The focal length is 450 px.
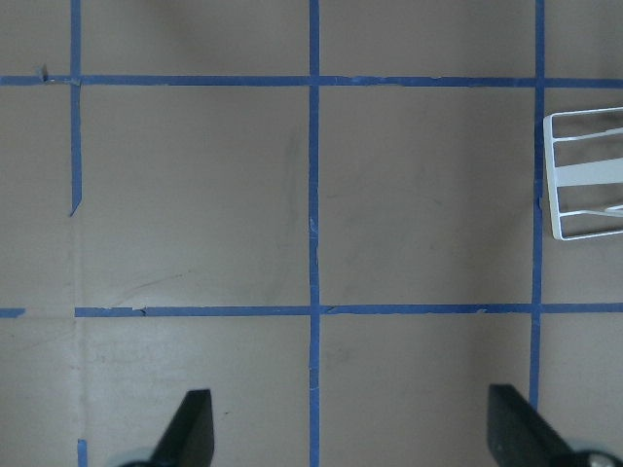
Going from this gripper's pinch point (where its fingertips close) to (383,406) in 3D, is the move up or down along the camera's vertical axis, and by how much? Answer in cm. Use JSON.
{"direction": "down", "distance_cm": 13.1}

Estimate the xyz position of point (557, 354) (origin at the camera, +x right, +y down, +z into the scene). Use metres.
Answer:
(0.263, 0.136, 0.491)

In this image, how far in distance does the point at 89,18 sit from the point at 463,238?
17.83 inches

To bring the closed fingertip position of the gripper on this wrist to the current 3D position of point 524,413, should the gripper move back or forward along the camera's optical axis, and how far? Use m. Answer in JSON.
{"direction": "back", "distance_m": 0.035}

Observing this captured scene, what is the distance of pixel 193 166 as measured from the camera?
47.0 centimetres

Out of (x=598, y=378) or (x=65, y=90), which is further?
(x=598, y=378)

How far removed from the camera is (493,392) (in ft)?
0.468

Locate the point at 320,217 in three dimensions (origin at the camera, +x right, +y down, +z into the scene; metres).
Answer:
(0.004, -0.014, 0.476)

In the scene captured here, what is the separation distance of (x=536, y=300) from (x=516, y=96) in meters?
0.220

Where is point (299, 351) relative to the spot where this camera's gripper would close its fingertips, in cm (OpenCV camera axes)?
(-3.0, 7.0, 32.2)

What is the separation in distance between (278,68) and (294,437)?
1.290ft

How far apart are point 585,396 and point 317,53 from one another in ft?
1.551

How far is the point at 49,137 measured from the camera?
46.4 cm

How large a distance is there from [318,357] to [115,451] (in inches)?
9.47

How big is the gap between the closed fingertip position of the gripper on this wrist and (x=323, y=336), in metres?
0.327

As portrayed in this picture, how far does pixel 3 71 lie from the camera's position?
1.507 ft

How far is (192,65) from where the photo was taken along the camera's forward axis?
46.5 centimetres

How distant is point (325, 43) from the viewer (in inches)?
18.43

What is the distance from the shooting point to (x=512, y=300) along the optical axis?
487 mm

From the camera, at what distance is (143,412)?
1.573 feet

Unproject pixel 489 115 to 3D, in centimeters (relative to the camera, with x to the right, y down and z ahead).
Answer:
(18.2, -12.2, 47.7)

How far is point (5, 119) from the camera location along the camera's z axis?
0.462 m

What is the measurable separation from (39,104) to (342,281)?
364 millimetres
